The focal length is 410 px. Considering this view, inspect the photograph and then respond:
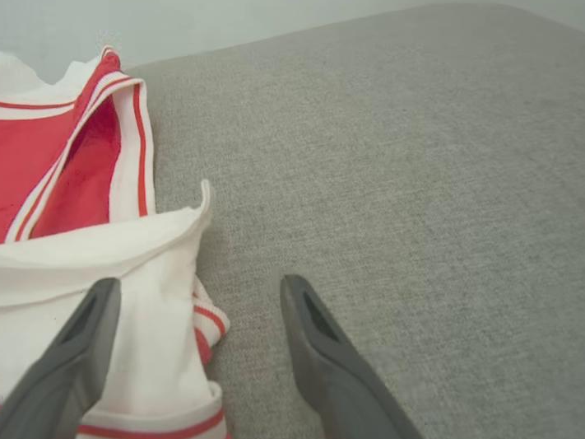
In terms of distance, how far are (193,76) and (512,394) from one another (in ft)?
0.905

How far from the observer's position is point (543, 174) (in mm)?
189

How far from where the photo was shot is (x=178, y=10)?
51.3cm

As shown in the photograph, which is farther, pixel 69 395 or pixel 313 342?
pixel 313 342

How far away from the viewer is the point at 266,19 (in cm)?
54.7

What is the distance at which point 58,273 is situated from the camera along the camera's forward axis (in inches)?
4.90

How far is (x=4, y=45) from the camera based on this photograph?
0.473 metres

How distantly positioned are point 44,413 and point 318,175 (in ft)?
0.495

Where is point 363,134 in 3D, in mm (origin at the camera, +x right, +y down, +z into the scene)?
(33, -41, 216)

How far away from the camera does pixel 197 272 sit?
14.8cm

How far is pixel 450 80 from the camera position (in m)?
0.262

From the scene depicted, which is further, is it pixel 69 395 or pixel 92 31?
pixel 92 31

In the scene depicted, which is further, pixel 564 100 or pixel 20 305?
pixel 564 100

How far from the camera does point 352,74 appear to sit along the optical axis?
0.906 feet

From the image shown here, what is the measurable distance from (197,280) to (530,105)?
0.636ft

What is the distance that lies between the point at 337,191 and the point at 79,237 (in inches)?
4.23

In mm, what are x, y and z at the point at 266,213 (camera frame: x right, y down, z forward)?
(-11, -2, 172)

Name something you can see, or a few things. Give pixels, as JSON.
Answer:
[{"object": "white sleeve", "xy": [154, 335]}]
